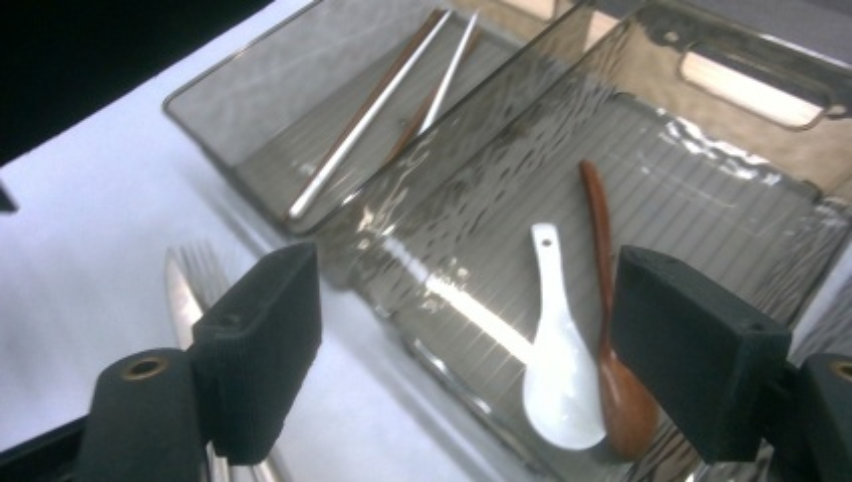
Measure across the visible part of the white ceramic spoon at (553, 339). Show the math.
Physical size ≈ 12.7 cm
Endpoints: (538, 226), (568, 449)
Size in the image = √((568 - 538)² + (449 - 226)²) = 225 px
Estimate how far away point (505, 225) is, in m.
0.290
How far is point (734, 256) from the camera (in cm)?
26.4
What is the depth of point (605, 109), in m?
0.327
